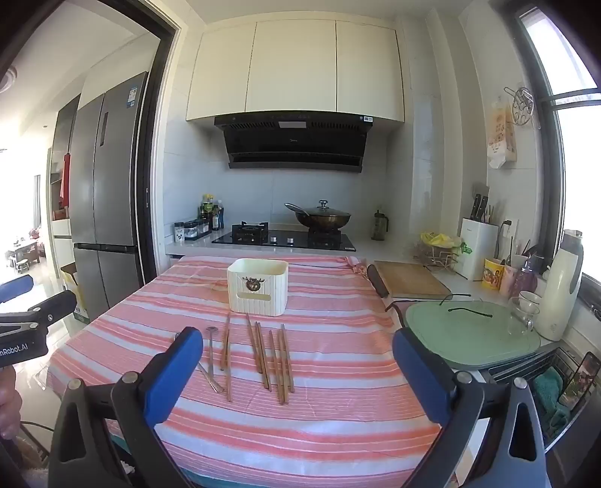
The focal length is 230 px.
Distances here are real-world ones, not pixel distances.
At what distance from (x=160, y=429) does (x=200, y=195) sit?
147.3 centimetres

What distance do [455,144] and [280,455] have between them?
127.3 cm

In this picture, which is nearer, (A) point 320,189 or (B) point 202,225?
(B) point 202,225

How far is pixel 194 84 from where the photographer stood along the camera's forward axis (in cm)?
100.7

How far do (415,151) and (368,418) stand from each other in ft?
3.692

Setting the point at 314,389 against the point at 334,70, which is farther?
the point at 334,70

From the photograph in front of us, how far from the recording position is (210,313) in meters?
0.613

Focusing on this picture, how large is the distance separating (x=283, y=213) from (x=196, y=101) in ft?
3.187

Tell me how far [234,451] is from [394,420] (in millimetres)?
258

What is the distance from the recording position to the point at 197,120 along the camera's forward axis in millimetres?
1116

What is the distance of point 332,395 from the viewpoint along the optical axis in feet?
1.183

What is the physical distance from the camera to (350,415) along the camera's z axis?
0.312 metres

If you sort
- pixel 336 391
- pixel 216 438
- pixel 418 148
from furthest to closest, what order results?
pixel 418 148
pixel 336 391
pixel 216 438

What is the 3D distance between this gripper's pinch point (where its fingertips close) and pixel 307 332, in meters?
0.456

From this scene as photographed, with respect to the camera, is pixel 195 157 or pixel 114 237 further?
pixel 195 157

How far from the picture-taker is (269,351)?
48.2 centimetres

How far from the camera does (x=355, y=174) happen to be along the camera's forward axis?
1.470 m

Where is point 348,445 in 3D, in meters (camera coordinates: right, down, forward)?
(0.077, 0.276, 0.255)

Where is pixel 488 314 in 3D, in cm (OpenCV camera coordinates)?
(53.4, 15.3, 46.2)

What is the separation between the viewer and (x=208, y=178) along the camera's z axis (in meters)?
1.531

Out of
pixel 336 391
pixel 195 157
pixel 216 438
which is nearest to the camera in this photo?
pixel 216 438

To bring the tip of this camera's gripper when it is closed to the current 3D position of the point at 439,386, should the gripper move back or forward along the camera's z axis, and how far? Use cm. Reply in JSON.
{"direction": "back", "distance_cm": 6.6}

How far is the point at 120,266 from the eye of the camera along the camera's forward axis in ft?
3.616

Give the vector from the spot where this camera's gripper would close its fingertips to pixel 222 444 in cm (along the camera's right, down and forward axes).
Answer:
(-10.9, 23.2, 11.2)

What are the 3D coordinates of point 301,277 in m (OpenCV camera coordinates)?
(0.019, 0.070, 0.902)

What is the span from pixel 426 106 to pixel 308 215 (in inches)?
35.22

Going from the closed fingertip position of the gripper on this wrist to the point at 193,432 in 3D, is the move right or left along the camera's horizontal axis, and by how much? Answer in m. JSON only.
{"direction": "left", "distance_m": 0.158}
